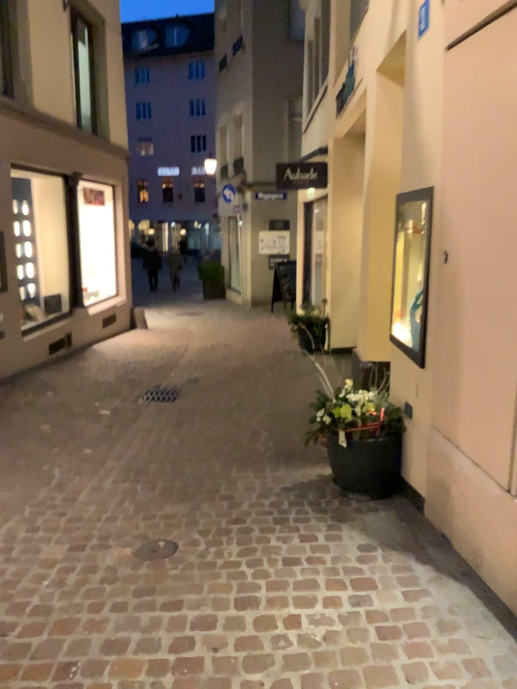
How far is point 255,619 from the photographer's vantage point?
2150 millimetres

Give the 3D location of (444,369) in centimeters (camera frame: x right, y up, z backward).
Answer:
(87, -15, -269)

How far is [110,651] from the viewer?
2.00 meters

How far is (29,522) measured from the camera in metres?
3.02

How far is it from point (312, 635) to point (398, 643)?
30 centimetres

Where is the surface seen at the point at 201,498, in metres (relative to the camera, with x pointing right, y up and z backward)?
(-0.32, -0.92, -3.30)

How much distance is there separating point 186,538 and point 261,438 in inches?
65.1

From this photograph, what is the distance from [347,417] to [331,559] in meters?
0.85

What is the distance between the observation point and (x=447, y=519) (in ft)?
8.77

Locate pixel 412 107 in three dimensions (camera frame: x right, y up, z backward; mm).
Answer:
(860, 1276, -3213)

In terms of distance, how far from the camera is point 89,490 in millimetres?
3438

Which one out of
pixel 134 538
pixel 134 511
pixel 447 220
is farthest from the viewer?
pixel 134 511

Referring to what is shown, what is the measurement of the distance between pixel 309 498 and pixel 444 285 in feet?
4.65

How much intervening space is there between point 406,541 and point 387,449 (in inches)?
24.1

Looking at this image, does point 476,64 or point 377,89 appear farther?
point 377,89

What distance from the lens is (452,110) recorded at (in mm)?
2484

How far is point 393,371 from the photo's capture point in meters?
3.58

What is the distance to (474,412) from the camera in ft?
7.81

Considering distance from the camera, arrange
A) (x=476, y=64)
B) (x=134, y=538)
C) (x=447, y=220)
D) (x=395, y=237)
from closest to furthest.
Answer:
(x=476, y=64), (x=447, y=220), (x=134, y=538), (x=395, y=237)

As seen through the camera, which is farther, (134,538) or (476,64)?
(134,538)

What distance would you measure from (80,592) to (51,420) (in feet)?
8.94

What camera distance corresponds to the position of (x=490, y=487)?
224cm

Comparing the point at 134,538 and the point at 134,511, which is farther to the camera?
the point at 134,511
